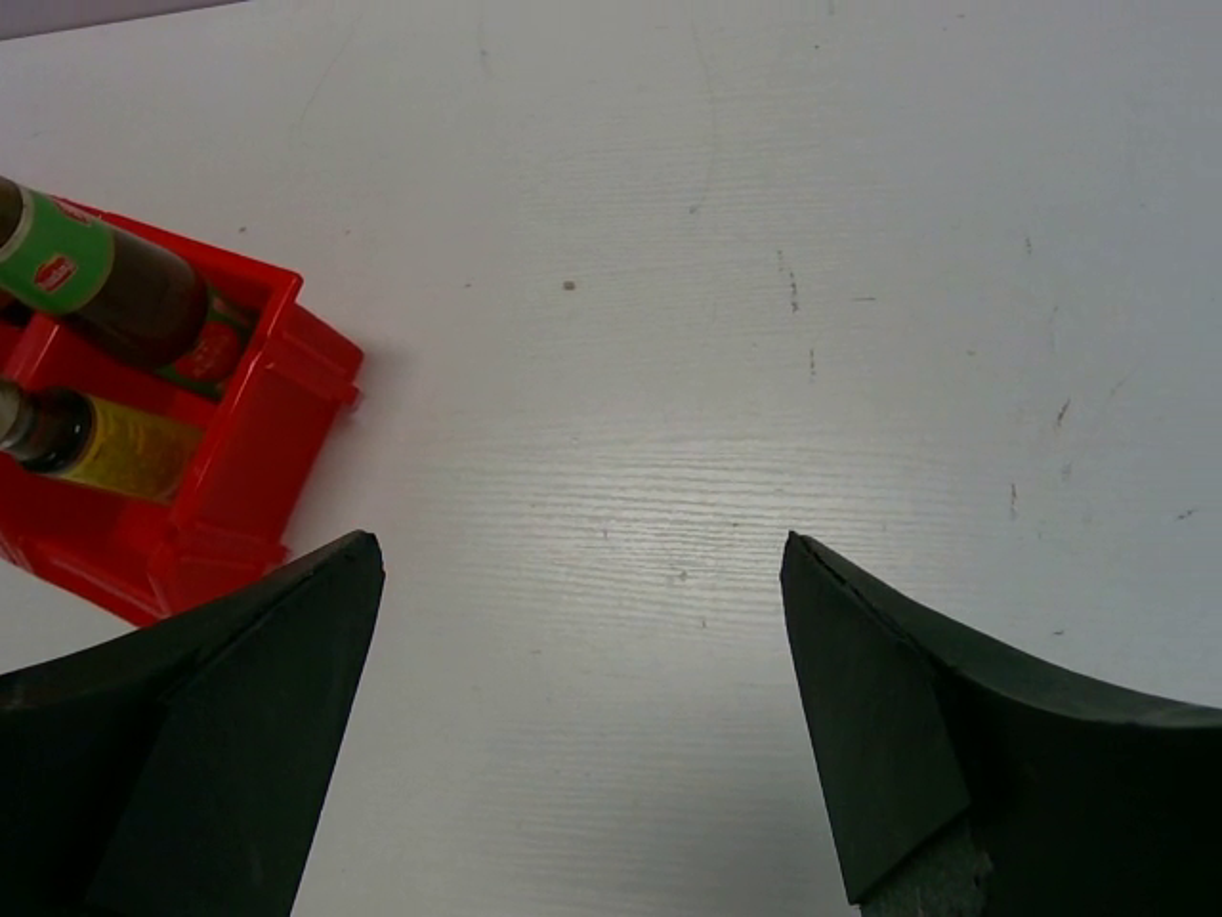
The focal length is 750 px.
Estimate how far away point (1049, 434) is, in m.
0.318
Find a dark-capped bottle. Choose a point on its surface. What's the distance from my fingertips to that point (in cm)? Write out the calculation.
Where the fingertips would meet: at (579, 553), depth ≈ 14.9 cm
Dark-capped bottle: at (111, 285), depth ≈ 28.4 cm
Forward = object depth - fingertip depth = 28.4 - 14.9 = 13.5 cm
Right of the fingertips ≈ -18.5 cm
Down from the fingertips ≈ -8.7 cm
Total distance = √(forward² + right² + down²) = √(13.5² + (-18.5)² + (-8.7)²) = 24.5 cm
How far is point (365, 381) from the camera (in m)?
0.396
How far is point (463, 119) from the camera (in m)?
0.423
